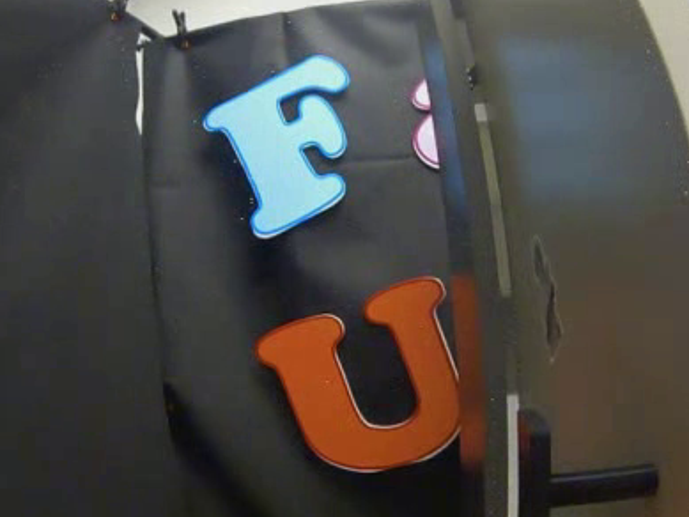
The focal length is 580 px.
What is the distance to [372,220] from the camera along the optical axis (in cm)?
95.4

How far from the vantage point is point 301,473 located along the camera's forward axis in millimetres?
918

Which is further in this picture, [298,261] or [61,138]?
[298,261]

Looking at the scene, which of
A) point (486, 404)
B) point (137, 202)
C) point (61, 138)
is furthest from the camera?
point (137, 202)

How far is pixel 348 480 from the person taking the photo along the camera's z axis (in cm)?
91.1

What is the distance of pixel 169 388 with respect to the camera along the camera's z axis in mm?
929

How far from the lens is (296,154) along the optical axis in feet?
3.220

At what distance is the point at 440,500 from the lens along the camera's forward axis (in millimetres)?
886

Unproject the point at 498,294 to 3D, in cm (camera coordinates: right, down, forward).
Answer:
(9.5, 2.4, 34.4)

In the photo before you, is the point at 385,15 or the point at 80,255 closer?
the point at 80,255

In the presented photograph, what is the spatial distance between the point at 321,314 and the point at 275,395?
178mm

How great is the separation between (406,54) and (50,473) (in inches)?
37.30

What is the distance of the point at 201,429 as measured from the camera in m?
0.923

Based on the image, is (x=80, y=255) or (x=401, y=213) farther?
(x=401, y=213)

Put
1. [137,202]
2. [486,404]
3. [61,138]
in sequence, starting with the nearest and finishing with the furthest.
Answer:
1. [486,404]
2. [61,138]
3. [137,202]

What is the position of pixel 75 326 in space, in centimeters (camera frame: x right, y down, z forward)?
(-37.6, 10.2, 73.5)

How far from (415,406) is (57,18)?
92.8 centimetres

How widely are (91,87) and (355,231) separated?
0.520 metres

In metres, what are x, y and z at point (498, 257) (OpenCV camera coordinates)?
(0.100, -0.002, 0.366)

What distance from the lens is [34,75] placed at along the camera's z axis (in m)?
0.711

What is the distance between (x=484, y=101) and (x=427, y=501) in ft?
2.577

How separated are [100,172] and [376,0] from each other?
0.621 metres

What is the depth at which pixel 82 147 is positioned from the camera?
2.642 feet
